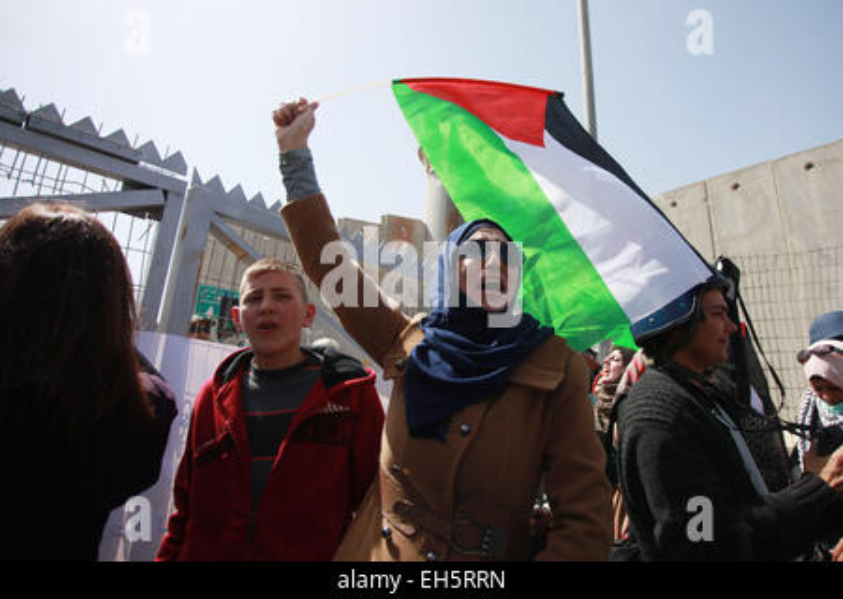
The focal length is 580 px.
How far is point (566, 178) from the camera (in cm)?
180.9
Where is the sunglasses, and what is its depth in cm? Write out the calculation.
Pixel: (491, 249)
Edge pixels: (461, 244), (516, 253)
Size in pixels = sqrt((516 - 461)^2 + (253 - 244)^2) = 56 px
Real size ≈ 12.6 cm
Distance from the camera = focal length * real size / size in pixels = 580 * 12.6 / 56 = 130.5 cm
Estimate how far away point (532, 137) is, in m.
1.86
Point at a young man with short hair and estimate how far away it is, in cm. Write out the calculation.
Pixel: (274, 438)
Edge pixels: (248, 558), (296, 270)
Size in pixels = sqrt((296 - 248)^2 + (558 - 270)^2) = 292 px
Real size ≈ 66.8 cm
Distance from the camera = focal length * real size / size in pixels = 580 * 66.8 / 292 = 132.7 cm
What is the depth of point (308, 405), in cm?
132.0
